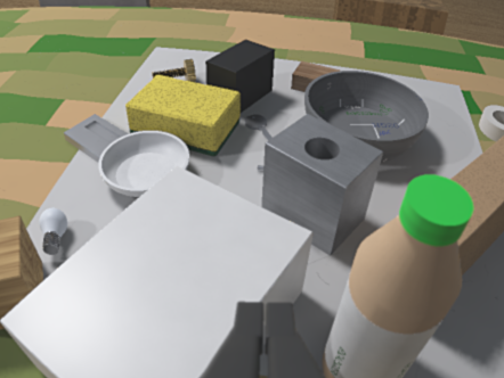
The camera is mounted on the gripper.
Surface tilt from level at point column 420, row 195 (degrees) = 0
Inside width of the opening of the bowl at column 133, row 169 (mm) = 78
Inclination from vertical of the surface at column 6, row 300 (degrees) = 0
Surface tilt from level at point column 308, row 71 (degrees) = 1
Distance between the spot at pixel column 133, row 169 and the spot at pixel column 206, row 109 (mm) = 90
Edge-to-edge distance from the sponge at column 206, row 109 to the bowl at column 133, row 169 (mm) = 6
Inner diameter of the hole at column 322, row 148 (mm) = 27
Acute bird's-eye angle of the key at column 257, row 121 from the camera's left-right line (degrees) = 65
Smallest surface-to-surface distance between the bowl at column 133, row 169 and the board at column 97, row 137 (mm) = 7
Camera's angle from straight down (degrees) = 46
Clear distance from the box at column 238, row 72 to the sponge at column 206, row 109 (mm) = 6
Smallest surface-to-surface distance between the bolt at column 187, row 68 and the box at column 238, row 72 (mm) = 36
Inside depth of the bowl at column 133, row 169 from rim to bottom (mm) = 17
